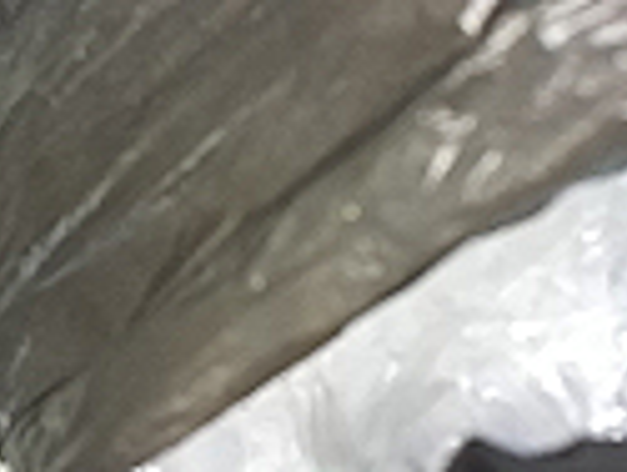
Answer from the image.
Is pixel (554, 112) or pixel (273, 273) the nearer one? Going with pixel (554, 112).
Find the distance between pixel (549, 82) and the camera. Looks like 7.1 cm.
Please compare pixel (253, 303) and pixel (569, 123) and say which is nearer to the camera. Pixel (569, 123) is in front.
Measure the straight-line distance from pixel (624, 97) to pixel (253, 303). It comes to 7.9 cm.
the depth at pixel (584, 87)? The depth is 7.0 cm.
